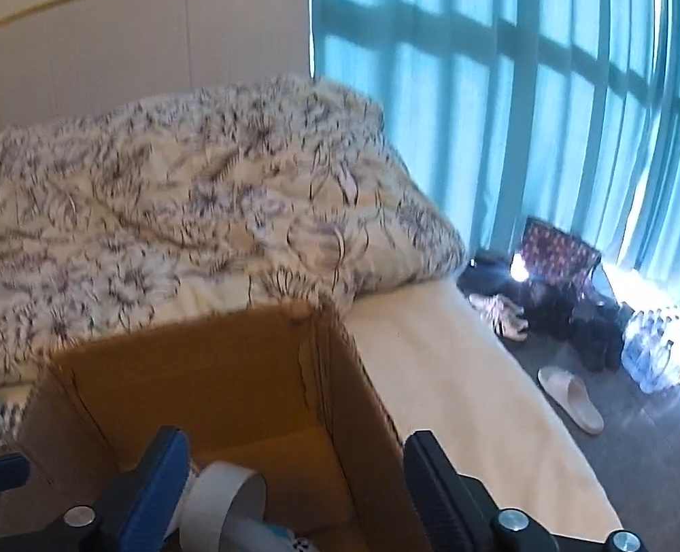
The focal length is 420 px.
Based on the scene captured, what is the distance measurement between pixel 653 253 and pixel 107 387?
2.183 m

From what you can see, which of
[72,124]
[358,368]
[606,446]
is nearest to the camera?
[358,368]

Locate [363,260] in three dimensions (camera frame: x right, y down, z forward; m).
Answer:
(0.026, -0.017, 0.462)

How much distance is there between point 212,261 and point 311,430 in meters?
0.236

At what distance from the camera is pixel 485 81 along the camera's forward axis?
124.3 centimetres

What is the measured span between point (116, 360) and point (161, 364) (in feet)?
0.111

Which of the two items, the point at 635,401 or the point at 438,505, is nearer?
the point at 438,505

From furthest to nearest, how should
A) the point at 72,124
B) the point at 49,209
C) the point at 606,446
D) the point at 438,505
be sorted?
the point at 606,446 → the point at 72,124 → the point at 49,209 → the point at 438,505

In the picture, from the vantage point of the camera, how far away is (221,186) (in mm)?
569

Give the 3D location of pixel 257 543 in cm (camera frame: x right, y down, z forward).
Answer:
(-4.8, 16.4, 21.8)

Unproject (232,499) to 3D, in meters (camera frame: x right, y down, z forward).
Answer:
(-0.065, 0.138, 0.228)

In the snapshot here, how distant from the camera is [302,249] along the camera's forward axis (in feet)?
1.485

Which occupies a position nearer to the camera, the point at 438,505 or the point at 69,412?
the point at 438,505

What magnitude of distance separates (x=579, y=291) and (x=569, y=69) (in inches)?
34.37

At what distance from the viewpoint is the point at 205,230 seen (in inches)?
20.24

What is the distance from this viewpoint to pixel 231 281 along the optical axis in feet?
1.486

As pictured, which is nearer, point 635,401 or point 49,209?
point 49,209

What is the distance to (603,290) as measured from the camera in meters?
1.586

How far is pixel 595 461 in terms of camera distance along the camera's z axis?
959 millimetres

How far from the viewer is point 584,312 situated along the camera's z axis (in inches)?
56.68

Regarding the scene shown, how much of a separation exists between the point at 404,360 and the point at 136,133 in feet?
1.840

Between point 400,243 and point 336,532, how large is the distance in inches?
12.69

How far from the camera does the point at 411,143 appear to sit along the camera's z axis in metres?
1.326
